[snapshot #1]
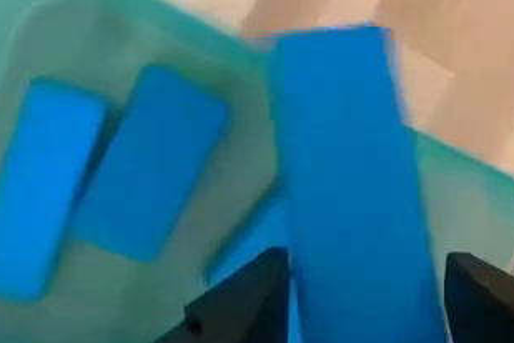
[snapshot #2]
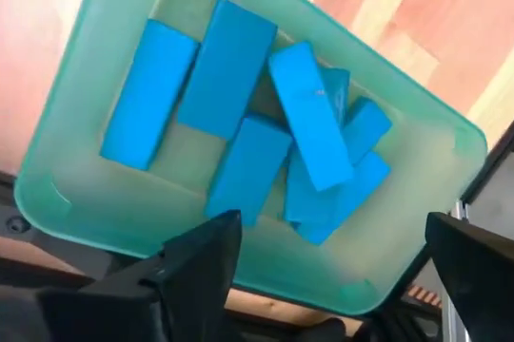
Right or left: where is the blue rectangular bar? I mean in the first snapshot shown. left
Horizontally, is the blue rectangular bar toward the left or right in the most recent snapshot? right
